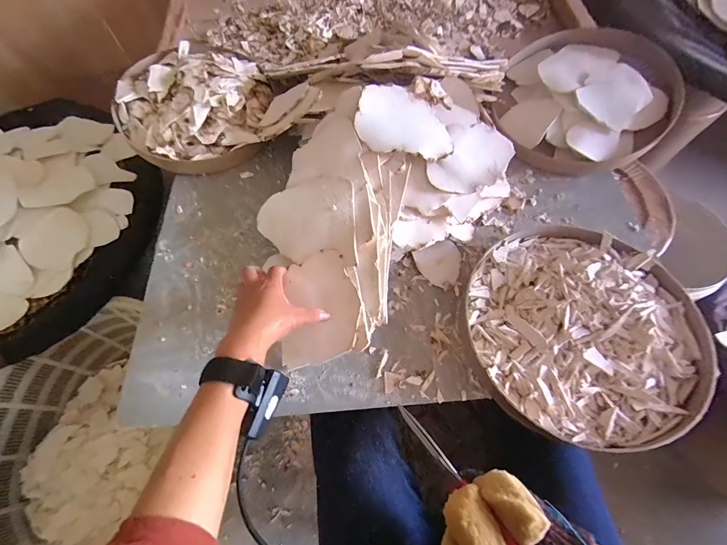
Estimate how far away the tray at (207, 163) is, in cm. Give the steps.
Endpoints: (130, 66), (230, 169)
Actual size ≈ 28.0 cm
Size in the image = √((230 − 130)² + (169 − 66)²) = 144 px
Focal length ≈ 330 px
Distance from the camera = focal length × actual size / size in the image = 330 × 28.0 / 144 = 64.2 cm
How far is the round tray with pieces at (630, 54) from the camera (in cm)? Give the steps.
Endpoints: (492, 105), (683, 105)
Actual size ≈ 36.6 cm
Size in the image = 683 − 492 = 191 px
Distance from the camera = focal length × actual size / size in the image = 330 × 36.6 / 191 = 63.2 cm
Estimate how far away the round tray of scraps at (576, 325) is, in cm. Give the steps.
Endpoints: (469, 342), (714, 342)
Actual size ≈ 33.7 cm
Size in the image = 714 − 469 = 245 px
Distance from the camera = focal length × actual size / size in the image = 330 × 33.7 / 245 = 45.4 cm
